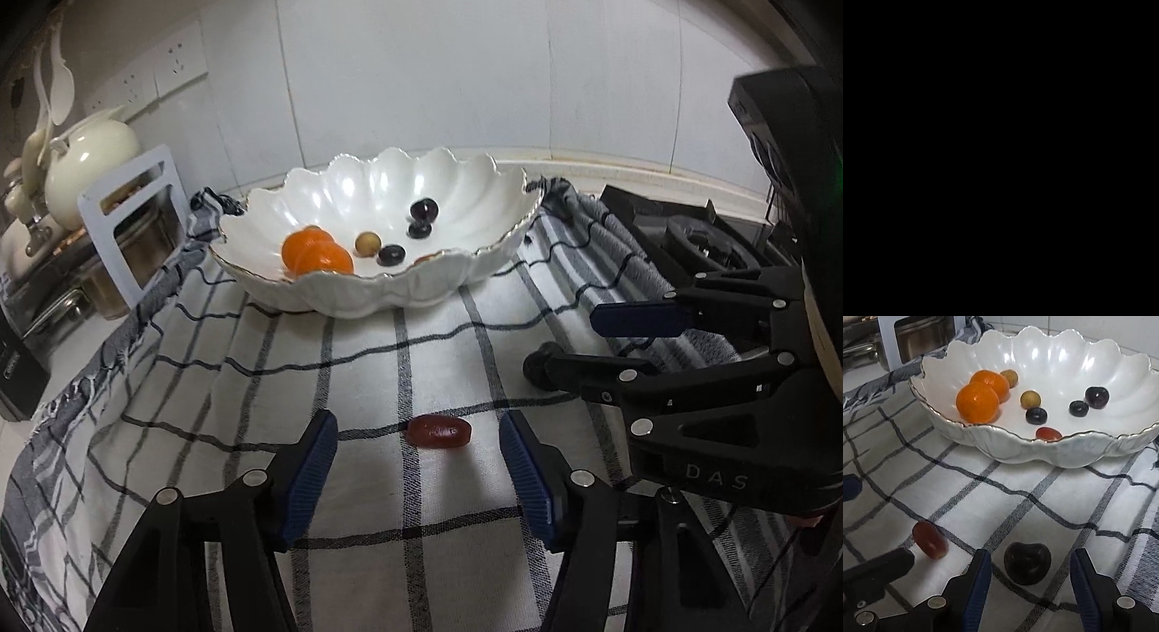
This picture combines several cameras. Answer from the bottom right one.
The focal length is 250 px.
The real width of the dark plum-like fruit at 1026,563 is roughly 2.9 centimetres.
In terms of distance to the camera, between the dark plum-like fruit at 1026,563 and the steel pot at 922,334 the larger belongs to the steel pot.
